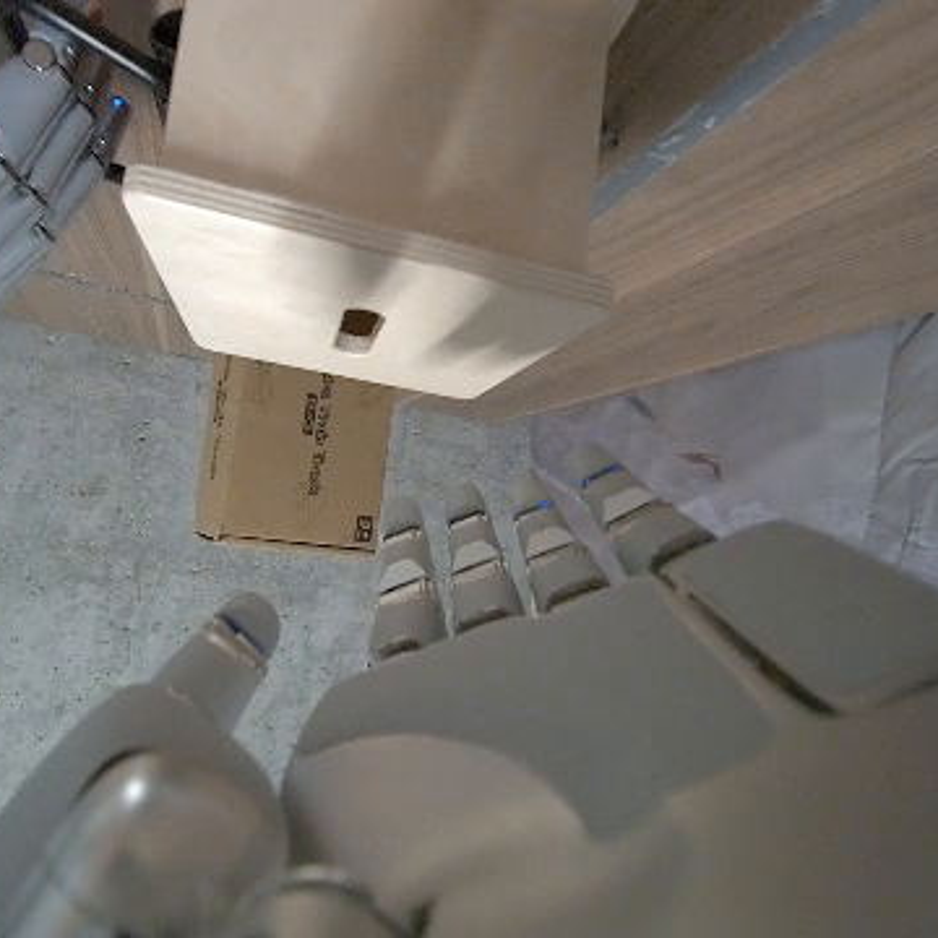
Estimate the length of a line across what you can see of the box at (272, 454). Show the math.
Physical size ≈ 15.2 cm
Edges: (203, 445), (384, 469)
Size in pixels = √((384 − 203)² + (469 − 445)²) = 183 px
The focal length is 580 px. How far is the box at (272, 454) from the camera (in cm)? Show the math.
Distance = focal length × physical size / size in pixels = 580 × 15.2 / 183 = 48.2 cm
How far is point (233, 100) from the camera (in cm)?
16.8
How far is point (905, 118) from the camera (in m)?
0.239
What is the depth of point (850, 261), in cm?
34.9
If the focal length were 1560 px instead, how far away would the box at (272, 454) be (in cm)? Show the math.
Distance = focal length × physical size / size in pixels = 1560 × 15.2 / 183 = 129.6 cm
